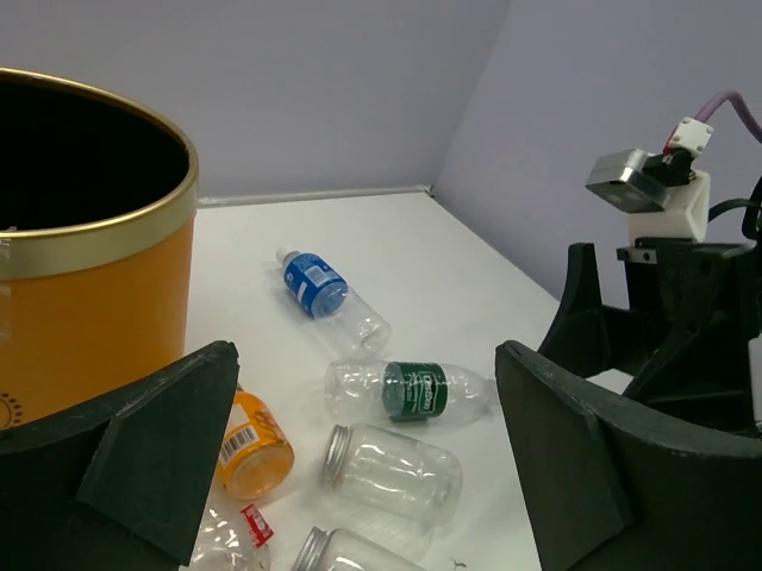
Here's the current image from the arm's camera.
Operator: If the end effector travels 0.17 m straight along where it's pointed, does it stop short of the silver screw lid at (339, 439)?
Robot: nope
Operator: Distance of the orange bottle from the gripper fingertips? Reply in plain English.
Robot: The orange bottle is 0.281 m away.
Operator: Give the lateral move that would center the gripper on the green label. Reply in plain English.
Robot: Probably 0.039 m right.
